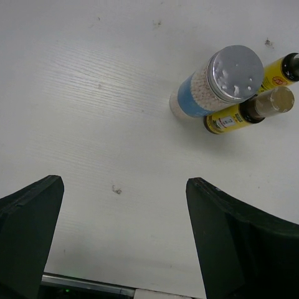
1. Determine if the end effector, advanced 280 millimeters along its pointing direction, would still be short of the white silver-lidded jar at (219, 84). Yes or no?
no
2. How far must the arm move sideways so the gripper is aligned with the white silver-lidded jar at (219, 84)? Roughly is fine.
right: 0.09 meters
